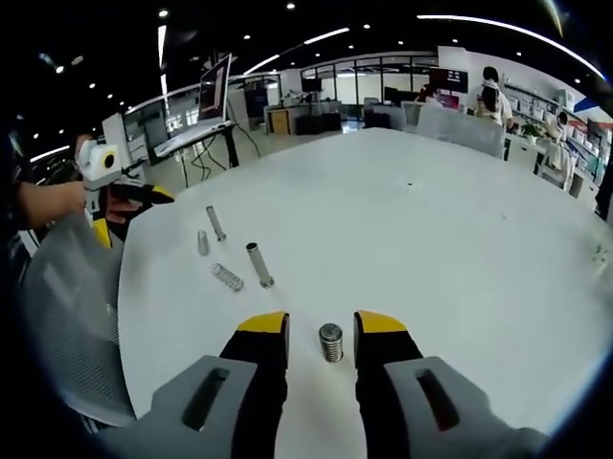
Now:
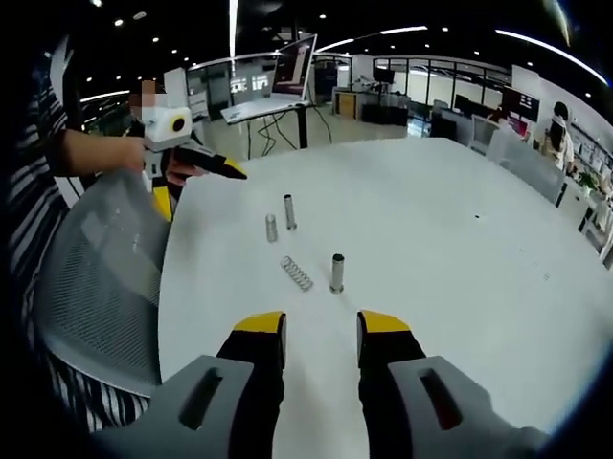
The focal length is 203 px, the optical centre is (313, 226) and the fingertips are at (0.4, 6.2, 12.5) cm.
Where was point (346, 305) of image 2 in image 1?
[278, 296]
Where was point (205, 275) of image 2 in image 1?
[152, 300]
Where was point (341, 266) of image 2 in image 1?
[259, 255]
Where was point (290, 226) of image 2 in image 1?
[220, 237]
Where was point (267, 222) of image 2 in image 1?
[199, 238]
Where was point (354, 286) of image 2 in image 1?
[284, 277]
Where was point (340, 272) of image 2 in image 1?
[261, 262]
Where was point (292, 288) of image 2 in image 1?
[225, 291]
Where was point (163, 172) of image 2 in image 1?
[102, 208]
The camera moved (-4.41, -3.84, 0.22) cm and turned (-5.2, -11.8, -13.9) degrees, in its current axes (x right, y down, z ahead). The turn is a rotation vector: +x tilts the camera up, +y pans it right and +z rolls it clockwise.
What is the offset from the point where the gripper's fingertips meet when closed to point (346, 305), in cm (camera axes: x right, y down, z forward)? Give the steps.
Same point in image 1: (278, 296)
Lens distortion: too large to triangulate
Depth by eye ≈ 21.4 cm
Right of the camera ≈ 3.7 cm
Down from the camera ≈ 8.9 cm
Offset = (right, down, depth) - fingertips = (3.7, 8.9, 21.4) - (0.4, 6.2, 12.5) = (3.3, 2.7, 8.9) cm
Between the fingers? no
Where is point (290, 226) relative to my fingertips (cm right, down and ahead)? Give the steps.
Same point in image 1: (220, 237)
Lens distortion: small
Without the rotation = (220, 237) rotated by (5.2, 11.8, 13.9) degrees = (268, 202)
Shift in y = 202 - 226 = -24 px
Pixels from centre = 202 - 226 = -24 px
Depth = (focal length · move down - pixels from centre · move ahead) / shift = (203 · (-3.84) - (-24) · 0.22) / (-24) = (-779.52 - (-5.28)) / (-24) = -774.24 / (-24) = 32.3 cm
Right of the camera = (x - centre x) · depth / focal length = (290 - 313) · 32.3 / 203 = -3.7 cm
Down from the camera = (y - centre y) · depth / focal length = (226 - 226) · 32.3 / 203 = 0.0 cm
Offset = (right, down, depth) - fingertips = (-3.7, 0.0, 32.3) - (0.4, 6.2, 12.5) = (-4.1, -6.2, 19.8) cm
Between the fingers? no
